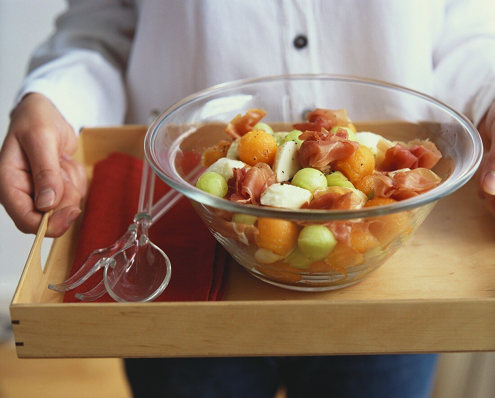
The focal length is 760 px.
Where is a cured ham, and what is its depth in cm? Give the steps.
Position in the image: (405, 184)
Endpoints: (374, 188), (440, 178)
Apparent size = √((440 − 374)² + (188 − 178)²) = 67 px
Physical size ≈ 4.7 cm
Depth = focal length × physical size ÷ apparent size = 760 × 4.7 ÷ 67 = 53.3 cm
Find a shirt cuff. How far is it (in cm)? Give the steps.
Position in the image: (80, 88)
Endpoints: (29, 73), (124, 103)
Apparent size = √((124 − 29)² + (103 − 73)²) = 100 px
Physical size ≈ 9.9 cm
Depth = focal length × physical size ÷ apparent size = 760 × 9.9 ÷ 100 = 75.2 cm
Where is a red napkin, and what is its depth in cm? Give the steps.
Position in the image: (164, 233)
Endpoints: (89, 190), (224, 288)
Apparent size = √((224 − 89)² + (288 − 190)²) = 167 px
Physical size ≈ 13.6 cm
Depth = focal length × physical size ÷ apparent size = 760 × 13.6 ÷ 167 = 61.9 cm
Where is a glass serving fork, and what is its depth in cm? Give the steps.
Position in the image: (118, 245)
Endpoints: (55, 290), (202, 167)
Apparent size = √((202 − 55)² + (290 − 167)²) = 192 px
Physical size ≈ 14.8 cm
Depth = focal length × physical size ÷ apparent size = 760 × 14.8 ÷ 192 = 58.6 cm
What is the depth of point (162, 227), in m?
0.627
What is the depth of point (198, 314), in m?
0.511
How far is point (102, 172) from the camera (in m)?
0.690
